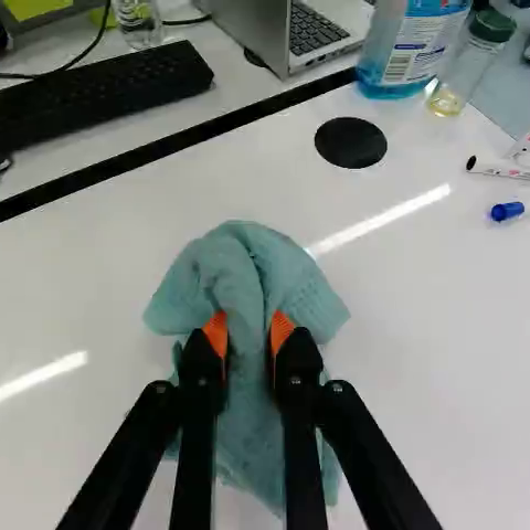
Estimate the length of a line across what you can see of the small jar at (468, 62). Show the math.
Physical span ≈ 3.9 cm
Opposite edges: (455, 55), (484, 72)
Apparent span = √((484 - 455)² + (72 - 55)²) = 34 px
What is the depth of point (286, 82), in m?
0.38
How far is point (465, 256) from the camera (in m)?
0.27
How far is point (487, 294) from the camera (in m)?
0.25
